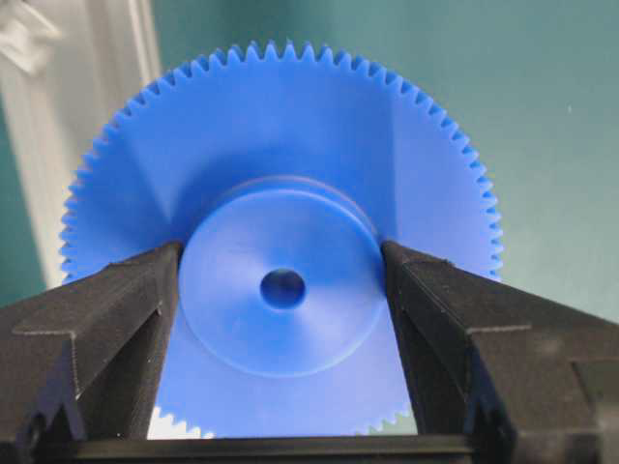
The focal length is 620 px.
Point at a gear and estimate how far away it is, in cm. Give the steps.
Pixel: (276, 161)
Edges: (161, 409), (387, 71)
Span in the image = sqrt((387 - 161)^2 + (409 - 71)^2) = 407 px
Real span: about 11.4 cm
Distance = focal length * real span / span in the image = 620 * 11.4 / 407 = 17.4 cm
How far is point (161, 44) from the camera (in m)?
0.277
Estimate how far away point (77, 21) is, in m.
0.272
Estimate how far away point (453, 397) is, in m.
0.125
